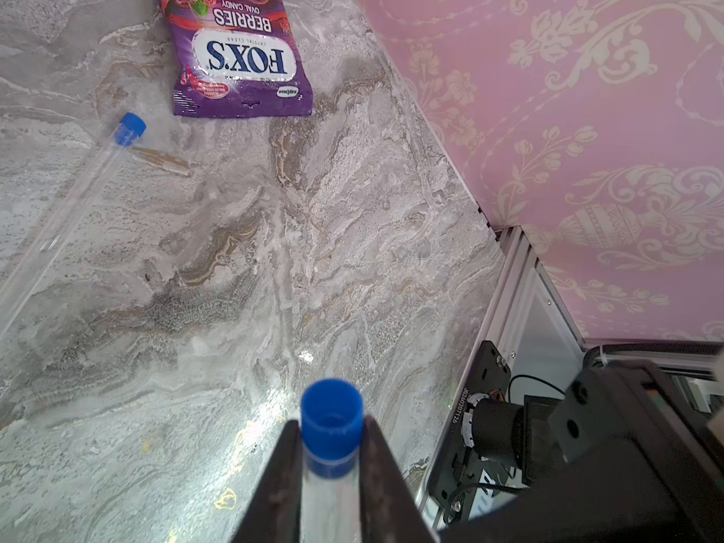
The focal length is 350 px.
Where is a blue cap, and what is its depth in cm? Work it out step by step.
Position in the image: (330, 400)
Edges: (301, 427), (362, 427)
Size in pixels = 362 − 301 = 61 px
Physical size ≈ 1.5 cm
Distance = focal length × physical size / size in pixels = 350 × 1.5 / 61 = 8.6 cm
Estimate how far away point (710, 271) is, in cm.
48.0
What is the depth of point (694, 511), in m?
0.092
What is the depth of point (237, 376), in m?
0.282
